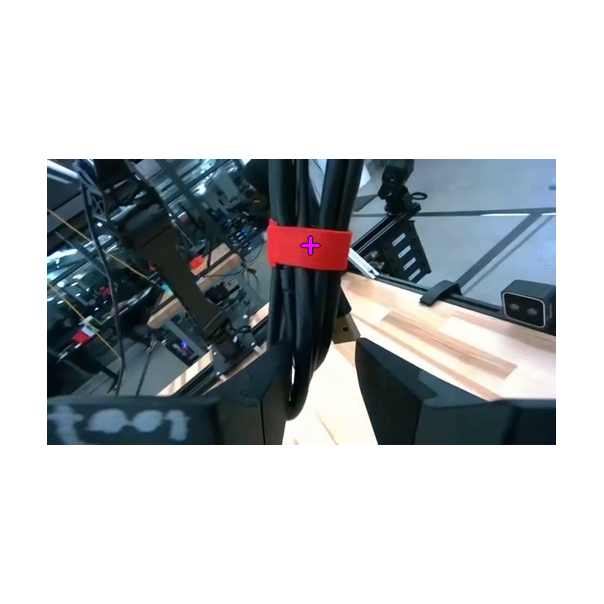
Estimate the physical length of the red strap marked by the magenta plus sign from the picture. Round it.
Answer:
About 3cm.
